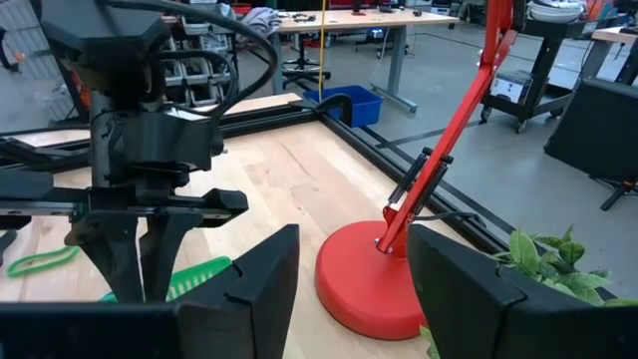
How far must the fingertips go to be at the green plant at pixel <550, 268>? -> approx. 15.2 cm
